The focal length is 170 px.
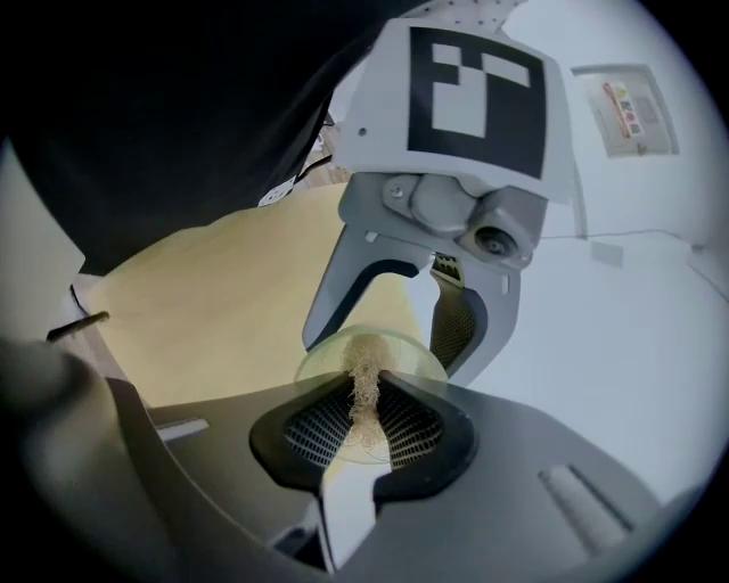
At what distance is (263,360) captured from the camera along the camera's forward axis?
10.00 inches

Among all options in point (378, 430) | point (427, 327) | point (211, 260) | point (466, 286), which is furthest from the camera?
point (427, 327)

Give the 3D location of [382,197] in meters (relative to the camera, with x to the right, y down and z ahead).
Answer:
(0.010, -0.053, 0.096)

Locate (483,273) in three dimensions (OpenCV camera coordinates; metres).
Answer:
(0.076, -0.008, 0.099)

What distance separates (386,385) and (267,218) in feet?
0.997

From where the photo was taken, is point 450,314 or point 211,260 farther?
point 211,260

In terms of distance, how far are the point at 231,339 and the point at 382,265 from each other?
266mm

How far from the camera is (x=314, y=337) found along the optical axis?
0.393ft

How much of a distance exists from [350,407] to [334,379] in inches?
0.83

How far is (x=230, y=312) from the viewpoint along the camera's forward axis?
22.4 centimetres

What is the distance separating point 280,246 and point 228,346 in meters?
0.185

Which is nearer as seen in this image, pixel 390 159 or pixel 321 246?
pixel 390 159

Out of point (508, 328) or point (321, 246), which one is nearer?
point (508, 328)

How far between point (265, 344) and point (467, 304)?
0.293 meters

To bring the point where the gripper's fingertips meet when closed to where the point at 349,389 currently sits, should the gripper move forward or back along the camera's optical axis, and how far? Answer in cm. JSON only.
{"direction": "back", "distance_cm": 2.7}

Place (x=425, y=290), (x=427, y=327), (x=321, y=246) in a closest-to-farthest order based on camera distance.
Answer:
(x=321, y=246) < (x=427, y=327) < (x=425, y=290)

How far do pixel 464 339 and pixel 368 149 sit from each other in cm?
13.1

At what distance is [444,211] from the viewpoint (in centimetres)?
7.9

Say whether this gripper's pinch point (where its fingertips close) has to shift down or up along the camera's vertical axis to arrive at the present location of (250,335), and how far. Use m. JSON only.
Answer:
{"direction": "down", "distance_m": 0.026}

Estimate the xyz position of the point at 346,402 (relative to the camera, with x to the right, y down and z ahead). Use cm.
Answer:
(-1.0, 5.8, 7.7)

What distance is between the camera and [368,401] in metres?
0.081

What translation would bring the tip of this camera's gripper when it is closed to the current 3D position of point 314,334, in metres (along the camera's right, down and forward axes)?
(-0.030, -0.019, 0.013)

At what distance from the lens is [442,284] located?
126 mm

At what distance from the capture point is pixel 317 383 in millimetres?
69

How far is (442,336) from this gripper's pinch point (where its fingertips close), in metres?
0.073

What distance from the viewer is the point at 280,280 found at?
0.275 m

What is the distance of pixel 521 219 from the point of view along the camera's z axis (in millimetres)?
58
